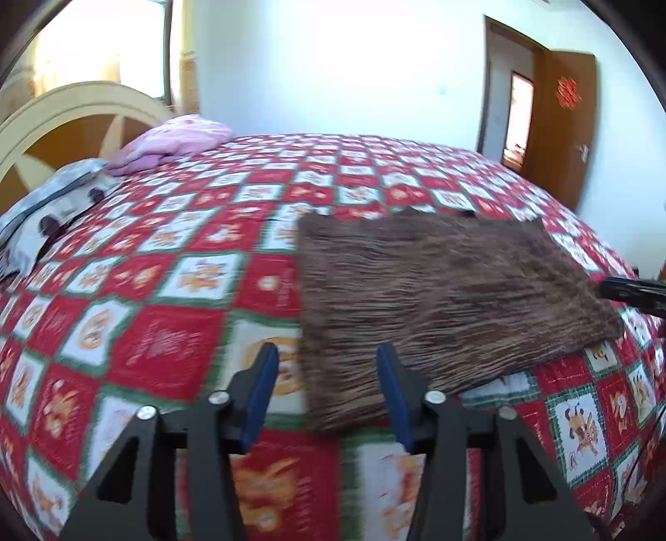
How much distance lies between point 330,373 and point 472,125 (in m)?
2.594

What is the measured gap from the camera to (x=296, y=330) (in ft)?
0.650

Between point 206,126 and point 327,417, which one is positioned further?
point 206,126

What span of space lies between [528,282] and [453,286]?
113 millimetres

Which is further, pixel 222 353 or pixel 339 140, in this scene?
pixel 339 140

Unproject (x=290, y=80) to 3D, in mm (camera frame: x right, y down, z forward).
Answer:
(-288, -1689, 1602)

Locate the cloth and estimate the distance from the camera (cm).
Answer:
(437, 300), 21.5 cm

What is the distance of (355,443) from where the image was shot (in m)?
0.128

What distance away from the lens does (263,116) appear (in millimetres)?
1794

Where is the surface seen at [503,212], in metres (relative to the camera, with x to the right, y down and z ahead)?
(0.368, -0.147, 0.417)

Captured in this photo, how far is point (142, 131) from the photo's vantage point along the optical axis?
3.044 ft

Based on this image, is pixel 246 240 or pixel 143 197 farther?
pixel 143 197

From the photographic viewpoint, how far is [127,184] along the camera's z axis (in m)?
0.618

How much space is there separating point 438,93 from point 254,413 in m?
2.506

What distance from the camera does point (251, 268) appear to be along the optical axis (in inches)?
10.08

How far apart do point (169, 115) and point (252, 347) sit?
5.576 feet

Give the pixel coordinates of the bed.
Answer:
[167, 333]

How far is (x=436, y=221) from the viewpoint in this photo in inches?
12.82

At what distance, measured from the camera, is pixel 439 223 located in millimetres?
319
